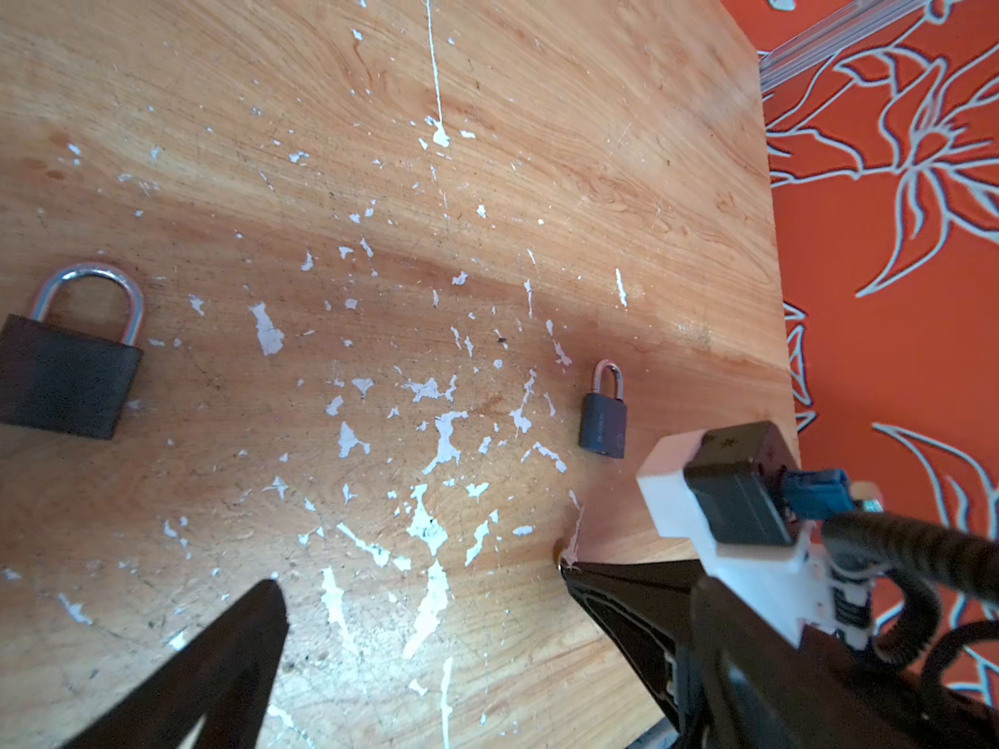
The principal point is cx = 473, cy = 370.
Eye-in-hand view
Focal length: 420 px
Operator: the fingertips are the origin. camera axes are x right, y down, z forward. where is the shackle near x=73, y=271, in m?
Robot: (-0.129, -0.077, 0.038)
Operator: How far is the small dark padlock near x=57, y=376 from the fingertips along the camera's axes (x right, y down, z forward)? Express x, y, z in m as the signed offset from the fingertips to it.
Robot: (-0.126, -0.046, 0.030)
